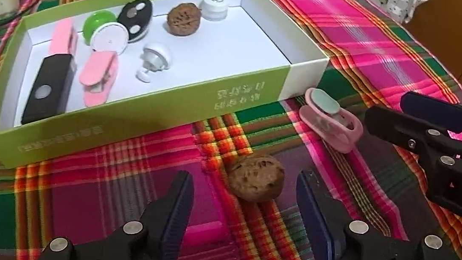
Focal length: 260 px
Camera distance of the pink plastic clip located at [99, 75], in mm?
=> 151 mm
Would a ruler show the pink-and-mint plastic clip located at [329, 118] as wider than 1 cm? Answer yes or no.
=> yes
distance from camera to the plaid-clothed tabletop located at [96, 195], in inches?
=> 4.9 in
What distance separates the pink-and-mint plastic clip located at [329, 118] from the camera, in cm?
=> 16.6 cm
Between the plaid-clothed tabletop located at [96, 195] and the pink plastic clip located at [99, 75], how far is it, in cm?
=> 7.6 cm
